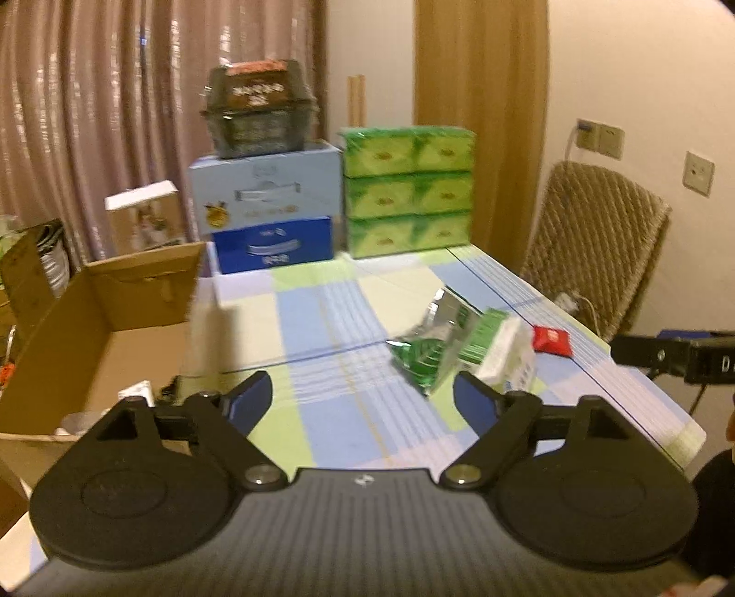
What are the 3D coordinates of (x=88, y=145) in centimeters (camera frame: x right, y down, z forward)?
(-120.3, -64.7, 102.1)

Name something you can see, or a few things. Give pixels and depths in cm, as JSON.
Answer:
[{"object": "dark container", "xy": [260, 113], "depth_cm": 48.6}, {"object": "table", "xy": [322, 322], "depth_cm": 49.6}, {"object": "woven chair", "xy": [592, 244], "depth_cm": 79.8}, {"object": "pale blue carton", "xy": [265, 193], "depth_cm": 56.0}, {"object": "open cardboard box", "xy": [91, 340], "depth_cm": 37.3}]

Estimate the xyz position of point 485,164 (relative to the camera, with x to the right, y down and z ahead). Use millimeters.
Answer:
(349, -374, 903)

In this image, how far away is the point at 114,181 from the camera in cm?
117.8

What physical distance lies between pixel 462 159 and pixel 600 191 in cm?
47.0

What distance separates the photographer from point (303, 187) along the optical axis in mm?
576

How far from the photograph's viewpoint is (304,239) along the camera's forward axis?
2.058 ft

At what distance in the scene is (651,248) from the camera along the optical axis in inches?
24.38

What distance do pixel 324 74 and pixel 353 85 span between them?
43.2 cm

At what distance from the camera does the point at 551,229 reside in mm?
933

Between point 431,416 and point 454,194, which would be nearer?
point 431,416

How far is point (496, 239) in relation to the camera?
3.482 ft

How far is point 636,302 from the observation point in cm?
73.2

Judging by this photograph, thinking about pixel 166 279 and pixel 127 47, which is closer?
pixel 166 279

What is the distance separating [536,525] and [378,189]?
61.0cm

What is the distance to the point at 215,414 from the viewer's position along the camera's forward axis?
8.3cm

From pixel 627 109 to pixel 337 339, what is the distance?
3.071 ft
